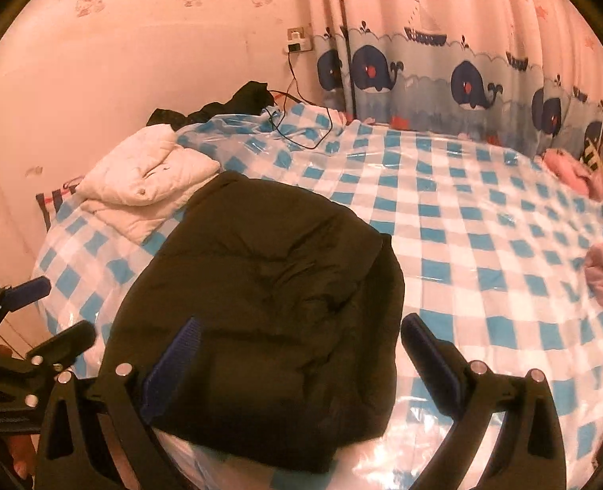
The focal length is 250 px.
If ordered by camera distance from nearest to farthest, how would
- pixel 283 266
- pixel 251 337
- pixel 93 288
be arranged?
1. pixel 251 337
2. pixel 283 266
3. pixel 93 288

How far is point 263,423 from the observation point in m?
0.138

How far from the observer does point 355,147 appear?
31.76 inches

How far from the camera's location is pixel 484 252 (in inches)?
15.69

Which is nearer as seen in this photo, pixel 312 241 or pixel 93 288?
pixel 312 241

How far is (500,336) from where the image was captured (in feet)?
0.837

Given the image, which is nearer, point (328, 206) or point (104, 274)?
point (328, 206)

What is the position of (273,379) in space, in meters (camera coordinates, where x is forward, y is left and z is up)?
(0.151, 0.020, -0.093)

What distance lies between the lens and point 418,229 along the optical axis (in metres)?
0.487

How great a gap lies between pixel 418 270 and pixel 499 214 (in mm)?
343

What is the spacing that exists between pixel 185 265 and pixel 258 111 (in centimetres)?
77.8

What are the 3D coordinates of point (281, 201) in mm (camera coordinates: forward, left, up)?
(290, 24, 51)

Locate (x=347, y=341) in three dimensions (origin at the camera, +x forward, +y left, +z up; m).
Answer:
(0.207, -0.041, -0.086)

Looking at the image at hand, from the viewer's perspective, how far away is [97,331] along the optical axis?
296mm

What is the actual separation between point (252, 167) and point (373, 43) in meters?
0.798

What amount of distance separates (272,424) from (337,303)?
0.126 m

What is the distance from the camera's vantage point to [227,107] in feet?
2.547

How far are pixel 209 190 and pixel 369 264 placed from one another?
26.8cm

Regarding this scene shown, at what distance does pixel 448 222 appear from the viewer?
0.492 meters

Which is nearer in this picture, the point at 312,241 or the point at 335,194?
the point at 312,241

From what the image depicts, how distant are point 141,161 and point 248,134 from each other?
377mm

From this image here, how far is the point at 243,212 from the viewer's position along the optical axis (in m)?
0.283

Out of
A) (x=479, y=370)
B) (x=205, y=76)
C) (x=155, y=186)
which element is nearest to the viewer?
(x=479, y=370)
